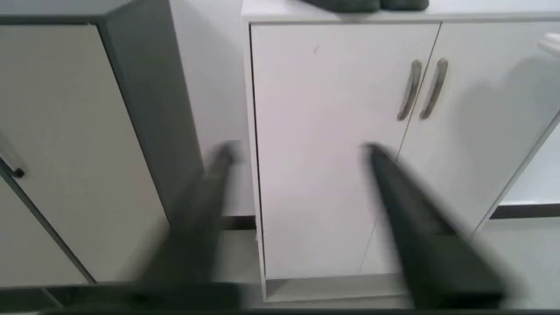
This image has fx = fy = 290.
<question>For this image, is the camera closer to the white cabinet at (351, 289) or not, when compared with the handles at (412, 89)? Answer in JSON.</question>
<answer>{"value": false}</answer>
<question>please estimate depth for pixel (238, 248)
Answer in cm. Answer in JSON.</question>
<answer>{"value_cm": 70.2}</answer>
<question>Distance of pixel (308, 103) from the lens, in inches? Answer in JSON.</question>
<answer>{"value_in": 12.6}</answer>
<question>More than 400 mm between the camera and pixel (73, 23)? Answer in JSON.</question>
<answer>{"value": false}</answer>
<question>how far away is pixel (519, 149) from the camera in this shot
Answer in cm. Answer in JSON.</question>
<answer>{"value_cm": 36.9}</answer>
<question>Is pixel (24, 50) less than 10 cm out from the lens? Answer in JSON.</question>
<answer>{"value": false}</answer>
